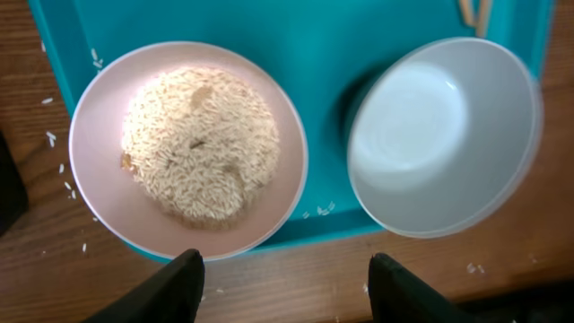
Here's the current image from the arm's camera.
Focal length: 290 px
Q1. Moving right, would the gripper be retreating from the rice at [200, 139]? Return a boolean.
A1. true

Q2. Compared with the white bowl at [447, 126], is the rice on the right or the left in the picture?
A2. left

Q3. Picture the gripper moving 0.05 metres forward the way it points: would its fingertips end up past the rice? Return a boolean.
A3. false

